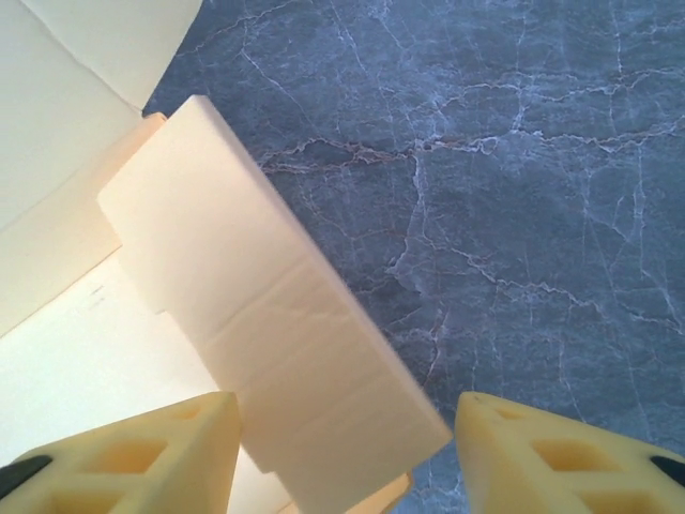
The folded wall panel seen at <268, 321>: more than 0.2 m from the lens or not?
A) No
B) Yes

A) No

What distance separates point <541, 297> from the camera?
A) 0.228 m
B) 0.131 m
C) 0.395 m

B) 0.131 m

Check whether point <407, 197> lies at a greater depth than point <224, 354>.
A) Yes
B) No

A) Yes

